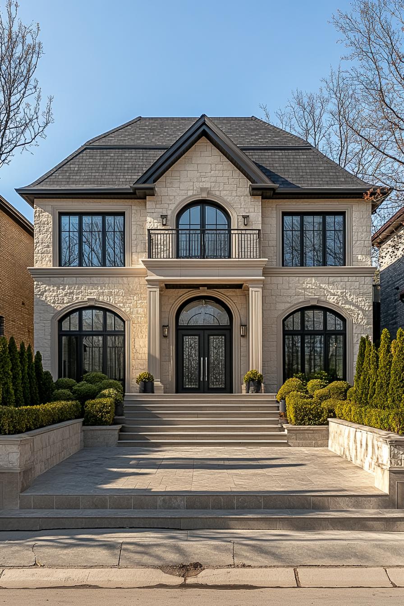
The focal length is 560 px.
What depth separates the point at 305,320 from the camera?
18828 mm

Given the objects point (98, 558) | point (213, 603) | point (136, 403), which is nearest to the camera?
point (213, 603)

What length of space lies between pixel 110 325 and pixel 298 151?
9128 millimetres

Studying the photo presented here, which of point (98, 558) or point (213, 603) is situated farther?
point (98, 558)

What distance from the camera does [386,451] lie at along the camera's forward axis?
8.67m

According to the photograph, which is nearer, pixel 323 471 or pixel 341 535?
pixel 341 535

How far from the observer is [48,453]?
33.9 feet

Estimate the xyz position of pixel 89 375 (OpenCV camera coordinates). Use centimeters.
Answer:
(-341, 222, 1712)

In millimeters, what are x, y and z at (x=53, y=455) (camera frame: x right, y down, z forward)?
(-2827, 2905, 10711)

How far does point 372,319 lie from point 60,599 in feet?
50.5

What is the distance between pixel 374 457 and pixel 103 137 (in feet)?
52.1

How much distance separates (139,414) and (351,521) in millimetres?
8255

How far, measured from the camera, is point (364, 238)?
61.4ft

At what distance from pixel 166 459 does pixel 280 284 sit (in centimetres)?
888

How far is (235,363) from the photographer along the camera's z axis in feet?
61.1

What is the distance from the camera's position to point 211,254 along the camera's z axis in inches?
731

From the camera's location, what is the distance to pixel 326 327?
18797mm

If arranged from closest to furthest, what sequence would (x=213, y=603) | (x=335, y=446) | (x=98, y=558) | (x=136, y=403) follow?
(x=213, y=603) < (x=98, y=558) < (x=335, y=446) < (x=136, y=403)

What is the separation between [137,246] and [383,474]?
474 inches

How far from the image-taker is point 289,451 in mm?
12727

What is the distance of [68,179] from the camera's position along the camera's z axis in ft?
62.6

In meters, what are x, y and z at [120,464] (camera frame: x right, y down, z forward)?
(-1.58, 3.13, 10.89)

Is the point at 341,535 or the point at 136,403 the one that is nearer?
the point at 341,535
